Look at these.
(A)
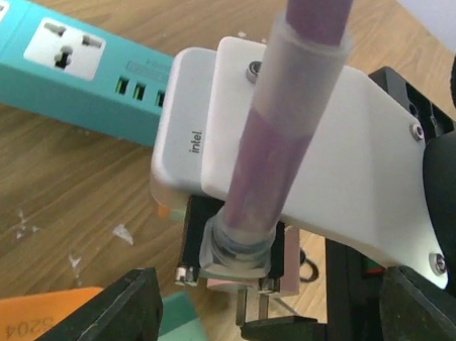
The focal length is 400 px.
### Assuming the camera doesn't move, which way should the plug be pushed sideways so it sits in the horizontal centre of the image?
right

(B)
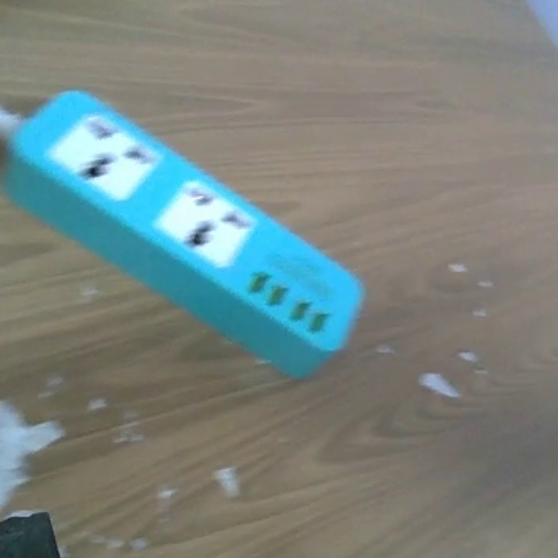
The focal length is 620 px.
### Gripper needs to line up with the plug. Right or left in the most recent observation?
left

